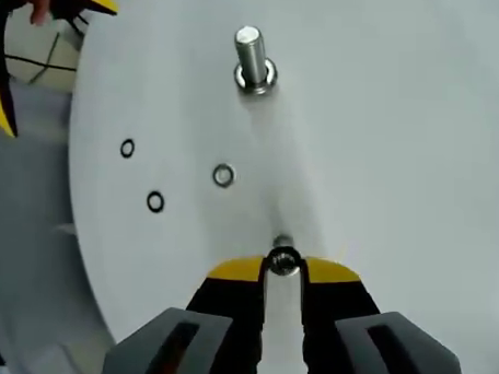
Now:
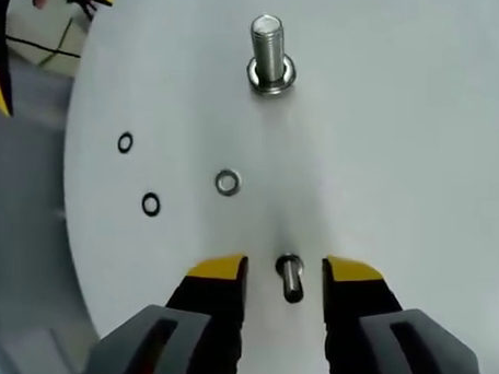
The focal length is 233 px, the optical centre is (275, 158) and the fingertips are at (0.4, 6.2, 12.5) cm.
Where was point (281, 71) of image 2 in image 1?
[264, 73]
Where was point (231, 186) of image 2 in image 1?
[227, 179]
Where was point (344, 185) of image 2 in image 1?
[328, 174]
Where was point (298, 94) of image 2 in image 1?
[282, 92]
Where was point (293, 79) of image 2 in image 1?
[276, 79]
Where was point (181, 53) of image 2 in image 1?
[172, 62]
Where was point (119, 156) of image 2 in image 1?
[123, 161]
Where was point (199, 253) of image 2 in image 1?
[204, 247]
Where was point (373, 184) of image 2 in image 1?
[356, 172]
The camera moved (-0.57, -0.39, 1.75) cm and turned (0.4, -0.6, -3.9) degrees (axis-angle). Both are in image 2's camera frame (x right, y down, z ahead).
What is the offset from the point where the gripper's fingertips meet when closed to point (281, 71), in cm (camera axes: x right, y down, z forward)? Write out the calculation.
Same point in image 1: (264, 73)
Lens distortion: small
With the camera's turn undone = (264, 73) rotated by (-0.4, 0.6, 3.9) degrees = (272, 74)
Disparity in x = 272 - 281 = -9 px, too small to triangulate
Depth ~ 15.3 cm
Right of the camera ~ 0.5 cm
Down from the camera ~ -6.0 cm
From the fingertips = (right, down, depth) - fingertips = (0.5, -6.0, 15.3) - (0.4, 6.2, 12.5) = (0.1, -12.2, 2.8) cm
Is that point where the fingertips would close? no
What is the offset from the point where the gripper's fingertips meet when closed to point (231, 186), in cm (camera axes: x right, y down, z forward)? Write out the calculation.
Same point in image 1: (227, 179)
Lens distortion: small
With the camera's turn undone = (227, 179) rotated by (-0.4, 0.6, 3.9) degrees = (228, 177)
Disparity in y = 177 - 186 = -9 px, too small to triangulate
Depth ~ 16.3 cm
Right of the camera = (x - centre x) * depth / focal length = (231 - 275) * 16.3 / 233 = -3.1 cm
Down from the camera = (y - centre y) * depth / focal length = (186 - 158) * 16.3 / 233 = 2.0 cm
From the fingertips = (right, down, depth) - fingertips = (-3.1, 2.0, 16.3) - (0.4, 6.2, 12.5) = (-3.5, -4.2, 3.8) cm
Is that point where the fingertips would close? no
